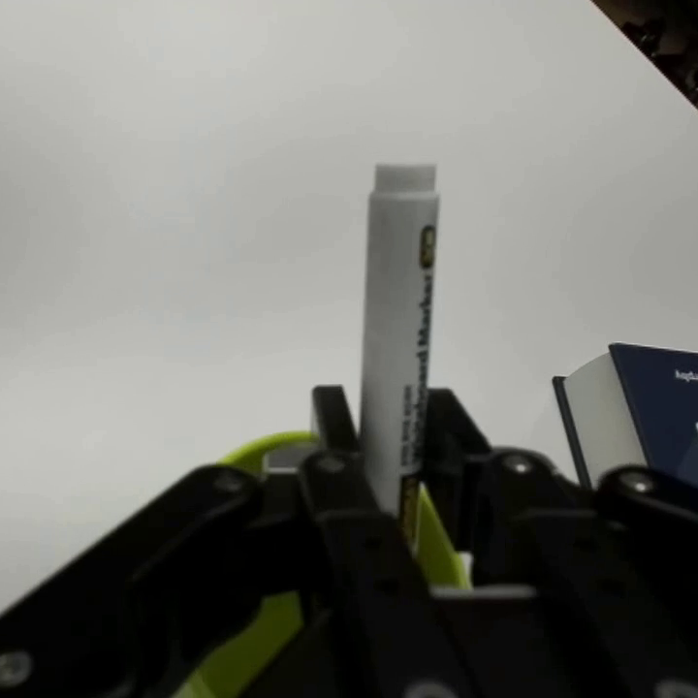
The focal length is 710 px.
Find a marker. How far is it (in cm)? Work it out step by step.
Location: (399, 291)
Opposite edges: (363, 337), (429, 340)
Apparent span = sqrt((429 - 363)**2 + (340 - 337)**2) = 66 px
Real span ~ 1.4 cm
Distance from the camera = focal length * real span / apparent span = 710 * 1.4 / 66 = 15.1 cm
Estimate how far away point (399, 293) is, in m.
0.145
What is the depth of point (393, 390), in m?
0.149
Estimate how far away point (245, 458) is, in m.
0.197
